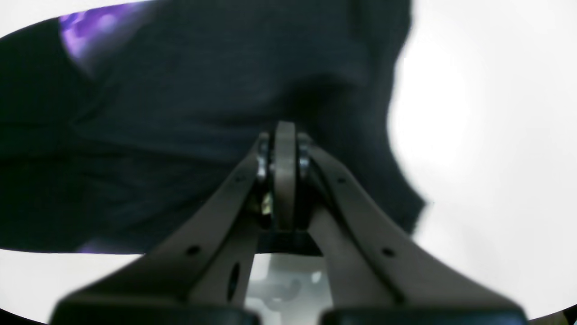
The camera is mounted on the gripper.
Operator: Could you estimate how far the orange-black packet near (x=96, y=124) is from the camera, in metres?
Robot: I can't answer that: there isn't an orange-black packet in the photo.
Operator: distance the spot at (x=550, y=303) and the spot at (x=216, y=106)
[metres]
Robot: 0.305m
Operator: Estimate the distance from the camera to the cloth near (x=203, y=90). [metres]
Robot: The cloth near (x=203, y=90) sits about 0.184m away.
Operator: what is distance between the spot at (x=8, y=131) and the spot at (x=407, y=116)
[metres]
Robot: Straight line: 0.306m.
